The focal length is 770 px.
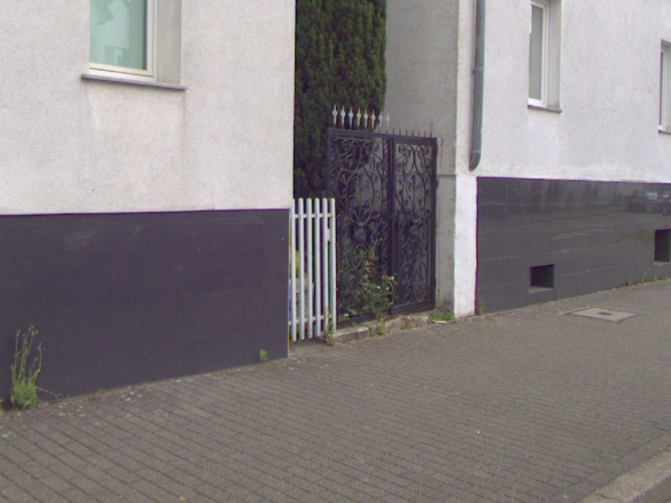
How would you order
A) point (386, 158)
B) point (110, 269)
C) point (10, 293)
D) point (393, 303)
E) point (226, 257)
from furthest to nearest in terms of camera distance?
point (386, 158) → point (393, 303) → point (226, 257) → point (110, 269) → point (10, 293)

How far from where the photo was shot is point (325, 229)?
6.88 m

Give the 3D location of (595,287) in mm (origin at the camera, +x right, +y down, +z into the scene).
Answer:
(3473, 445, 11456)

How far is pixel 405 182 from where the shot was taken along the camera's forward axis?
8.79m

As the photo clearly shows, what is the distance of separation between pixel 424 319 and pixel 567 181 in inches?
136

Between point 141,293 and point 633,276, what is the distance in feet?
30.6

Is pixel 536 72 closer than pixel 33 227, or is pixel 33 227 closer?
pixel 33 227

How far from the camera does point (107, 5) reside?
5.06 metres

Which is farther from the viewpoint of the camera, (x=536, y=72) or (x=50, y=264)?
(x=536, y=72)

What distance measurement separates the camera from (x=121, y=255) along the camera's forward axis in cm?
493

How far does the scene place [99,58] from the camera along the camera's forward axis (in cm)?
500

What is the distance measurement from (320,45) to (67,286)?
3.82m

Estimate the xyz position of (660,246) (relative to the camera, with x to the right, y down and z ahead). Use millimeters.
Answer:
(5340, -127, 14221)

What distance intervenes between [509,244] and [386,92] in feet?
8.39

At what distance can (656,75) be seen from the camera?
1297 cm

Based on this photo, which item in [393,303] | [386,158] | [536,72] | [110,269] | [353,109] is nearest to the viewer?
[110,269]

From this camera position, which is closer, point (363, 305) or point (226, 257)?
point (226, 257)

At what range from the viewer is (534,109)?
9.77 metres

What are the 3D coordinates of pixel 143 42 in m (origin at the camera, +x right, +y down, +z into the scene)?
(-1.38, -1.46, 5.41)

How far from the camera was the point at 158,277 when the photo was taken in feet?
16.9

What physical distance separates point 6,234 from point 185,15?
1.98 meters

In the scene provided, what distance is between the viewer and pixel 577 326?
27.6ft

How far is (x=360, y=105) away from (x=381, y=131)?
1.17 feet
